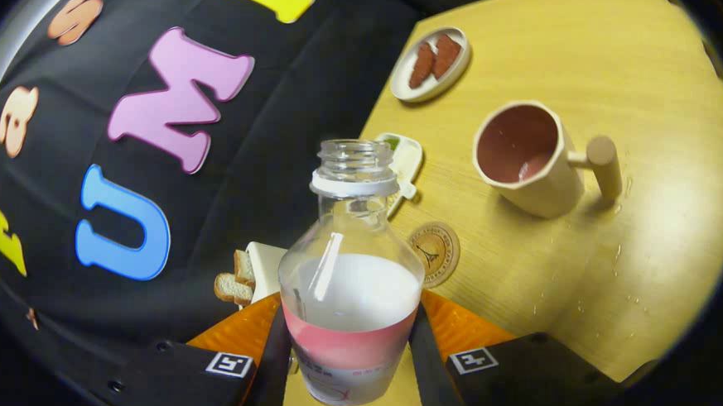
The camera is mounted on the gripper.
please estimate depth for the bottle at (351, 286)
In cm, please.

Roughly 8.9cm from the viewpoint.

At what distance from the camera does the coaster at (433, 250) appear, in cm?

Depth: 33.6cm.

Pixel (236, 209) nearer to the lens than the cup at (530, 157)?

No.

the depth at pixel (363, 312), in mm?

Pixel (363, 312) sits about 88mm away.

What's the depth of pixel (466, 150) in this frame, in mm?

365mm, roughly.

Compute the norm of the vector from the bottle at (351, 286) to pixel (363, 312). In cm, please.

About 1.2cm.

